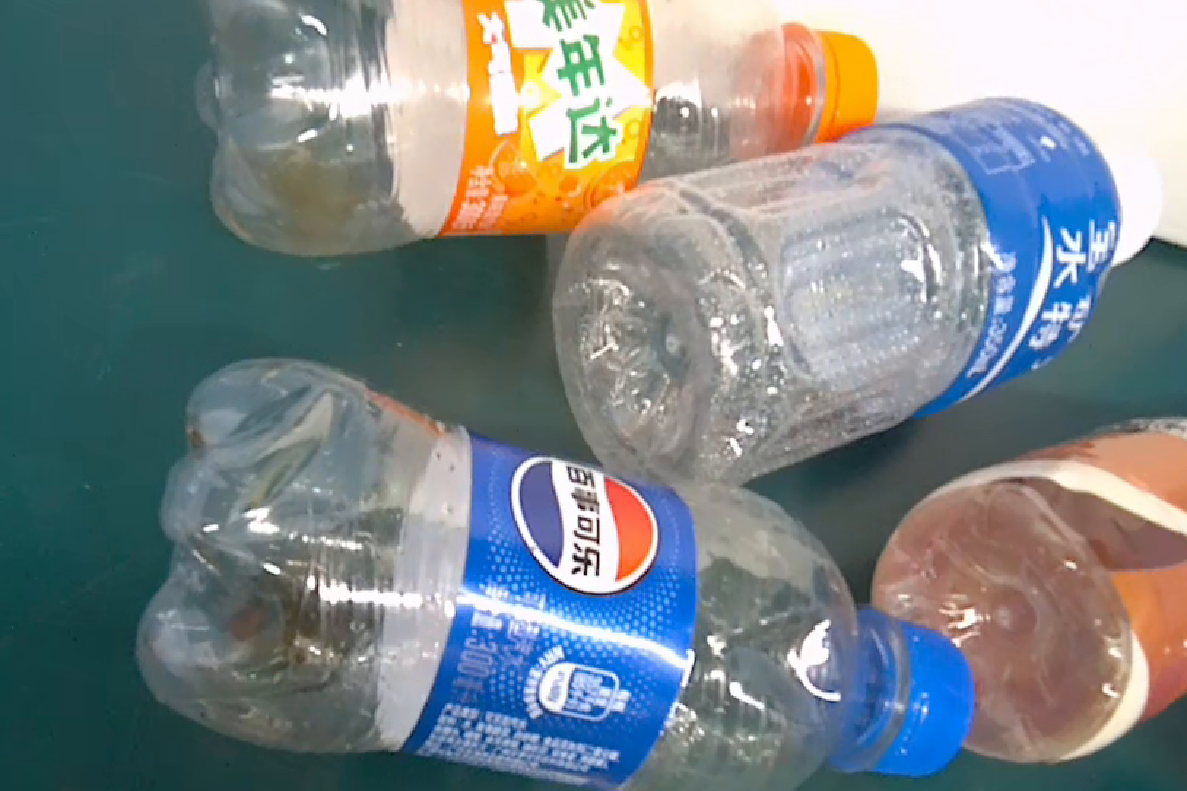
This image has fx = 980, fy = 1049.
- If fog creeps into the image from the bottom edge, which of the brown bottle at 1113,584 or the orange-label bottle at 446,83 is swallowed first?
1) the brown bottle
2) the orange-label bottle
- 1
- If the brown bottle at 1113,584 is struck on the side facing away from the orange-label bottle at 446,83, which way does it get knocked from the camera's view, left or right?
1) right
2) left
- 2
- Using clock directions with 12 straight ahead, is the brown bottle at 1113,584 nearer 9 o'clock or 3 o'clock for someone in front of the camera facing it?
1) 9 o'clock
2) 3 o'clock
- 1
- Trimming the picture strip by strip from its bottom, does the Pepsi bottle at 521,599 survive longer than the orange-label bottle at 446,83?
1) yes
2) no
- 2
